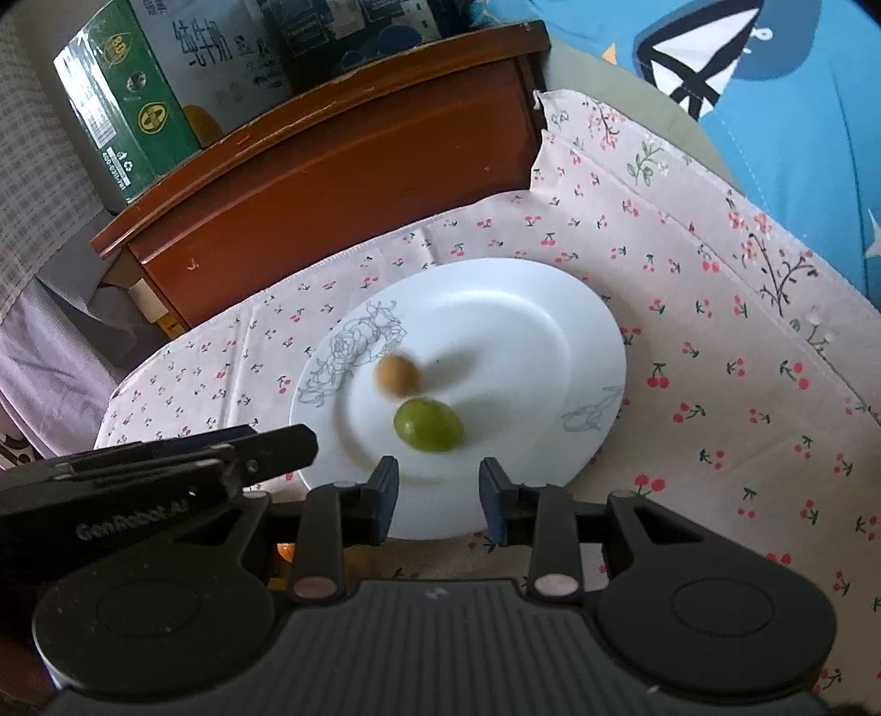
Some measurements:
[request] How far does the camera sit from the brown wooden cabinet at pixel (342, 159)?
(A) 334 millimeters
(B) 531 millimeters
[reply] (A) 334 millimeters
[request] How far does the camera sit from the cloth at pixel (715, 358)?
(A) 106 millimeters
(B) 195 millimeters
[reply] (B) 195 millimeters
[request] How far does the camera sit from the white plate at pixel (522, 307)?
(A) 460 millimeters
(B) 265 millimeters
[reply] (B) 265 millimeters
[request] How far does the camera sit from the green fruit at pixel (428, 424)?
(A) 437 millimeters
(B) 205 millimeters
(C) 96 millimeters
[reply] (B) 205 millimeters
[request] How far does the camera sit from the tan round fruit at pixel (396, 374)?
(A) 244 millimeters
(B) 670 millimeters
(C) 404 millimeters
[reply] (A) 244 millimeters
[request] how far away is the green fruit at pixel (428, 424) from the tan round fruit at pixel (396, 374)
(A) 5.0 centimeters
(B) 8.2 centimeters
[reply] (A) 5.0 centimeters
